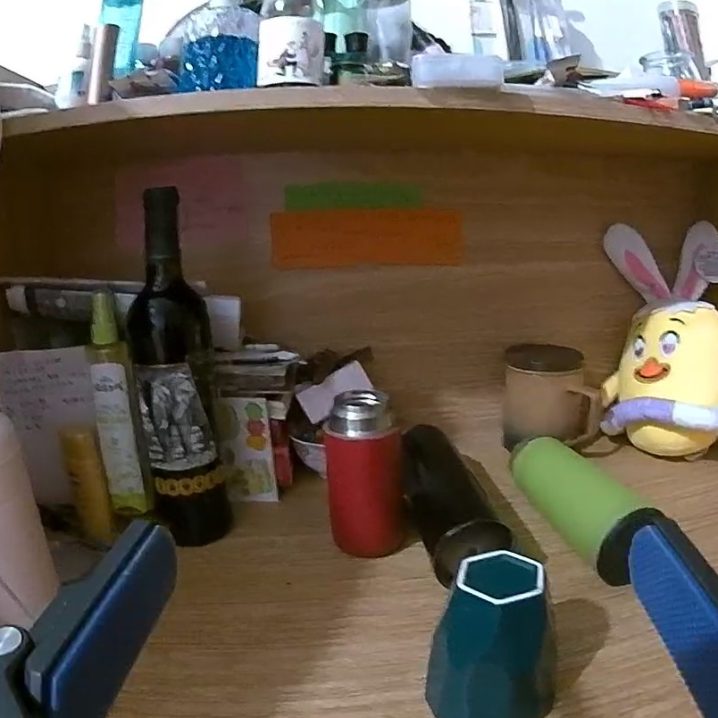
[request] Suppose the dark teal hexagonal cup gets bumped leftward in the photo. Does that move it toward the centre?
[reply] yes
[request] Would 'it's to the left of the wine bottle near (169, 325)' be a correct hint for locating the dark teal hexagonal cup in this photo?
[reply] no
[request] Using clock directions with 12 straight ahead, is the wine bottle near (169, 325) nearer 3 o'clock or 9 o'clock for someone behind the camera facing the same way?
[reply] 9 o'clock
[request] A robot must reject the incorrect claim about distance to the camera. Which does it reject: the red flask is nearer or the dark teal hexagonal cup is nearer?
[reply] the red flask is nearer
[request] If you slide a sheet of paper down over the printed photo from its top edge, which of the wine bottle near (169, 325) or the red flask gets hidden first?
[reply] the wine bottle
